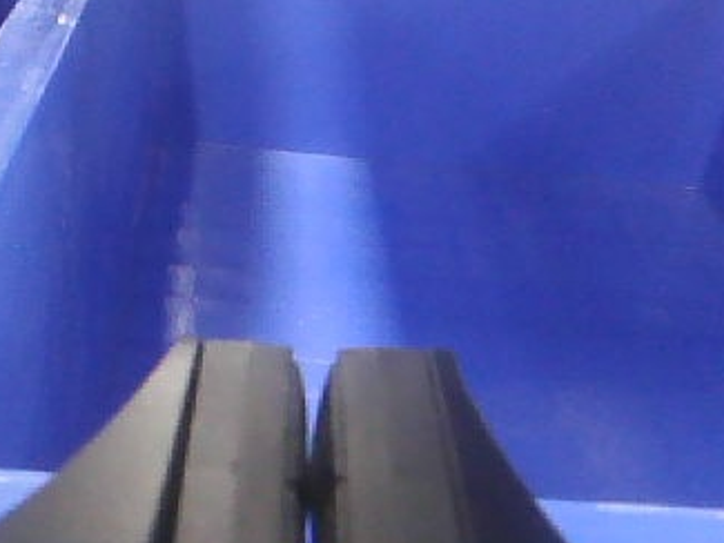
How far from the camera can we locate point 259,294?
483 mm

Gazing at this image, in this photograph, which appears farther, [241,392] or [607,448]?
[607,448]

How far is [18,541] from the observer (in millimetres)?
79

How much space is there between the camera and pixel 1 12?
440 mm

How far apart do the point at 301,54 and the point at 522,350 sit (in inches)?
8.09

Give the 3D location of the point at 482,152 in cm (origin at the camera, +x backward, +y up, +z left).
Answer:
(-61.1, 6.6, -6.7)

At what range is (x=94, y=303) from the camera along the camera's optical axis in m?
0.354

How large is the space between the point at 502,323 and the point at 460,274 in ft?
0.127

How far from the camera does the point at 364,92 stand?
1.938 feet

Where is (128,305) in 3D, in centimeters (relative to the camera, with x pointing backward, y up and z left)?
(-45.2, -1.4, 9.6)

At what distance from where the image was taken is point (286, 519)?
3.61 inches

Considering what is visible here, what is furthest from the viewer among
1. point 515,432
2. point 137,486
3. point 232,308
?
point 232,308

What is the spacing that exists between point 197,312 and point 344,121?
176 mm

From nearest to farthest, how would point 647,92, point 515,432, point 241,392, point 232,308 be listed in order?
point 241,392 < point 515,432 < point 232,308 < point 647,92

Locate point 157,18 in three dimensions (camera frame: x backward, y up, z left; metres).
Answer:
(-0.483, 0.114, 0.092)

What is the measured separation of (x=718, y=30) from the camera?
58.4cm

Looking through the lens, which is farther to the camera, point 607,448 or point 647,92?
point 647,92

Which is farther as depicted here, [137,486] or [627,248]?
[627,248]

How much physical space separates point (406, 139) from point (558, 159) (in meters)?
0.085

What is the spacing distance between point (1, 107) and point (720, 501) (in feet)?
0.984

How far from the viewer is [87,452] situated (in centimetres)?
9.5

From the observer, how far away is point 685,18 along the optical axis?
58.3 centimetres
